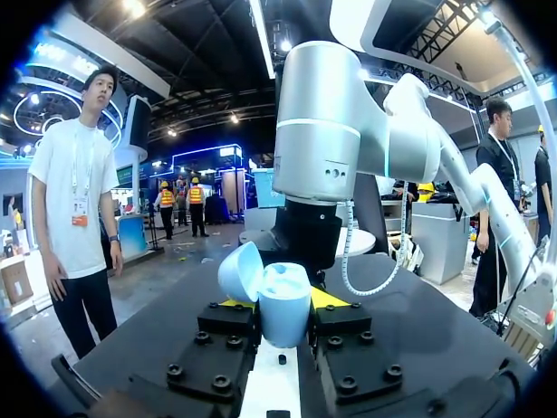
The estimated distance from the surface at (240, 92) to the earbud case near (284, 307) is 590 centimetres.
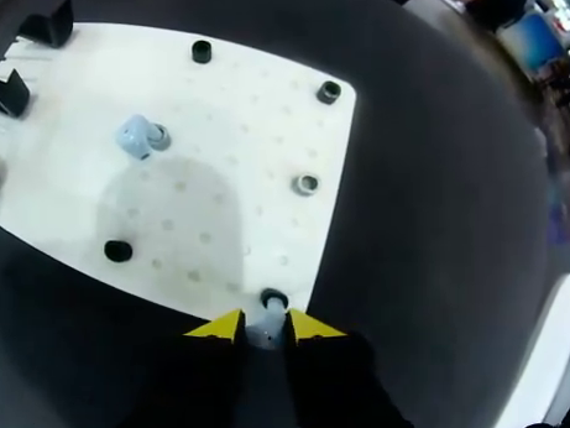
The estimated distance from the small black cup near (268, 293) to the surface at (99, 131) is 13 centimetres.
